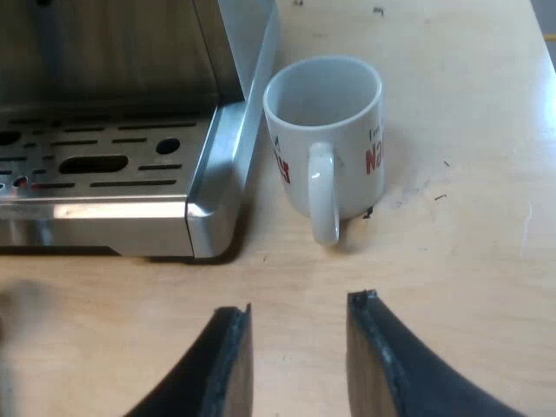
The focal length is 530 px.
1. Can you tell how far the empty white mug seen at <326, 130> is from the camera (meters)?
0.336
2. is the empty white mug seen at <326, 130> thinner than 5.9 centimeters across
nope
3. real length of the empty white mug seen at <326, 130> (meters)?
0.138
